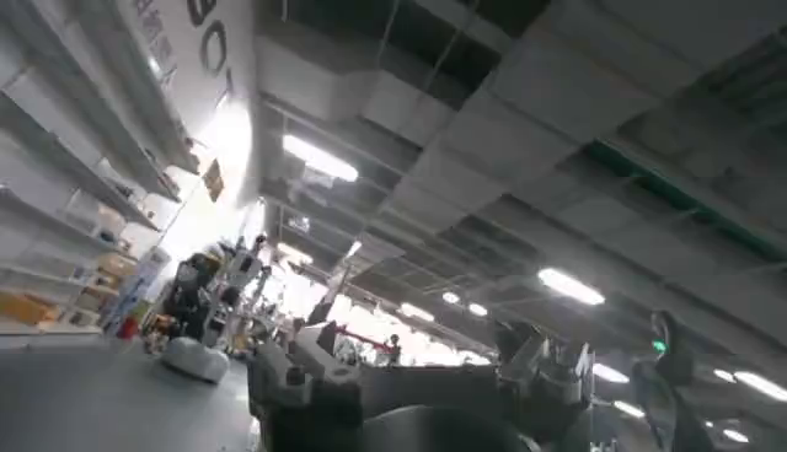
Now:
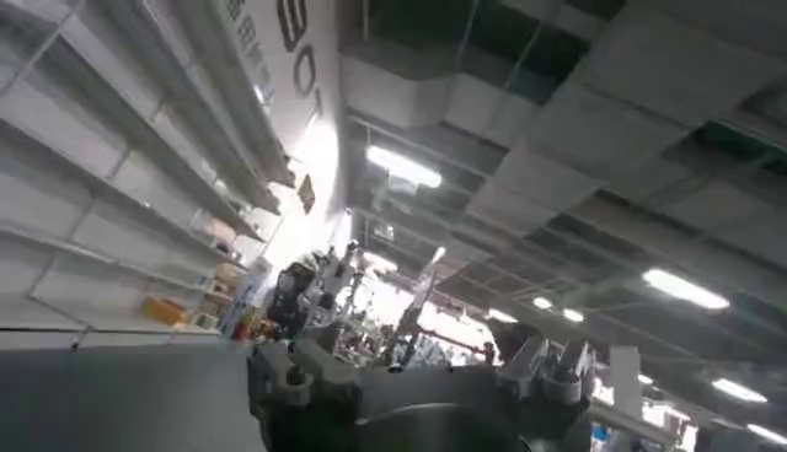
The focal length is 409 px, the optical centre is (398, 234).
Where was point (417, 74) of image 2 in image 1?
[336, 66]
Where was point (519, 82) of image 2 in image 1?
[436, 86]
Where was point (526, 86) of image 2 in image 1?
[442, 90]
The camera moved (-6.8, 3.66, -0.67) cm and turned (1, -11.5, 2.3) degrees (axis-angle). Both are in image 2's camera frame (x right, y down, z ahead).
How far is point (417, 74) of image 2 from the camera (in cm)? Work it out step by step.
In image 1: (336, 66)
Lens distortion: small
Without the rotation = (336, 66) rotated by (-1, 11.5, -2.3) degrees = (412, 77)
Shift in x = 412 − 417 = -5 px, too small to triangulate
Depth by eye ≈ 492.7 cm
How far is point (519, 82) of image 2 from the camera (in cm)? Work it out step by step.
In image 1: (436, 86)
Lens distortion: small
Without the rotation = (436, 86) rotated by (-1, 11.5, -2.3) degrees = (515, 85)
Shift in x = 515 − 519 = -4 px, too small to triangulate
Depth by eye ≈ 468.2 cm
